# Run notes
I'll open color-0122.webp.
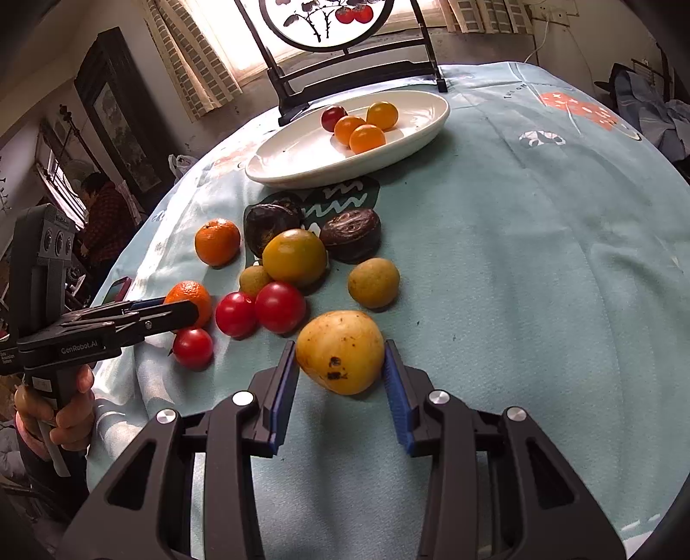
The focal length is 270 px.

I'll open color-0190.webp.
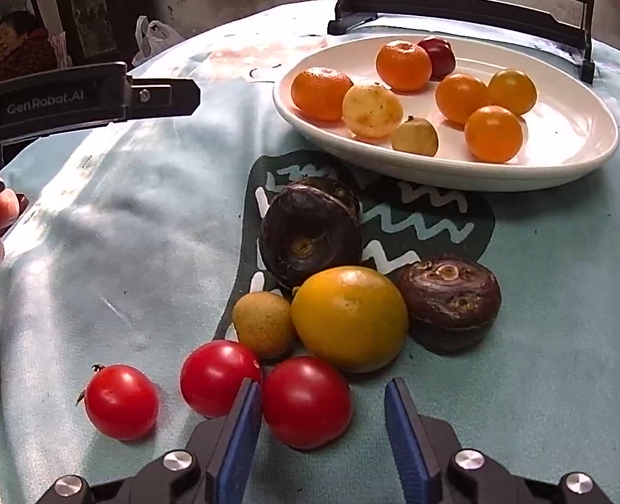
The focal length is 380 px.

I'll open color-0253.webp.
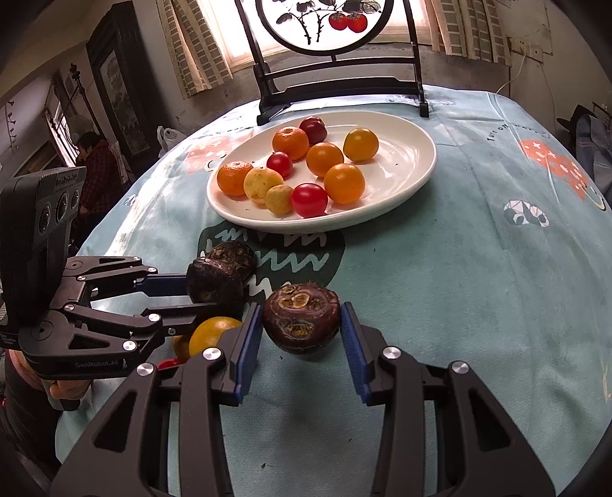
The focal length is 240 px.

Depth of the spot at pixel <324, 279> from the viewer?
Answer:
0.168 m.
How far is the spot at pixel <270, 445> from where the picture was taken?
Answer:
I'd say 0.098 m.
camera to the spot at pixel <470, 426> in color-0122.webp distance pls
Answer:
It's roughly 0.060 m from the lens.
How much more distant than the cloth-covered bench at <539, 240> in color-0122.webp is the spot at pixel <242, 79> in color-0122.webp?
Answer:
by 0.845 m
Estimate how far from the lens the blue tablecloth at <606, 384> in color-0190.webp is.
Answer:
The blue tablecloth at <606, 384> in color-0190.webp sits about 0.111 m away.
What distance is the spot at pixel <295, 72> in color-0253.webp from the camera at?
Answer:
That's 0.410 m.
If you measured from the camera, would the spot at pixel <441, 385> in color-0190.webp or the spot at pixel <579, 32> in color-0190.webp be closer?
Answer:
The spot at pixel <441, 385> in color-0190.webp is closer to the camera.
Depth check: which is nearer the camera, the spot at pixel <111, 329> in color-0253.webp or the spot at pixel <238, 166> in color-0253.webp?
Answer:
The spot at pixel <111, 329> in color-0253.webp is the nearer one.
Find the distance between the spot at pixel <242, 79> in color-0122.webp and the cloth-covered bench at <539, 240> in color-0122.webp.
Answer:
Around 1.434 m.
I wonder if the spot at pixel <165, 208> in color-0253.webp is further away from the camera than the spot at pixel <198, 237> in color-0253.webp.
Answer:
yes
